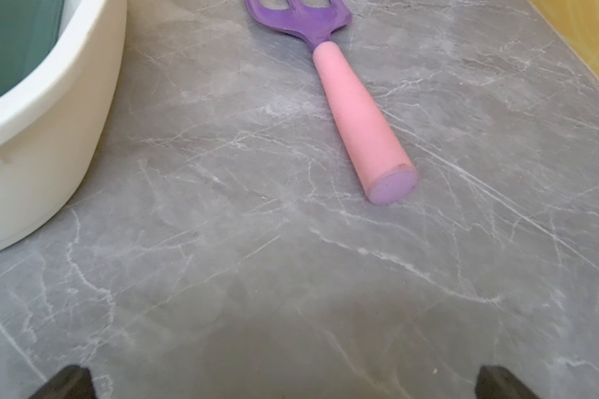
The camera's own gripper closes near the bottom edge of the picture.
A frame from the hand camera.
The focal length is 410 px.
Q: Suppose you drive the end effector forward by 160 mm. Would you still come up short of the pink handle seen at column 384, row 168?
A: no
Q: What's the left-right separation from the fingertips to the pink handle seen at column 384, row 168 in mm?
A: Just about 50 mm right.
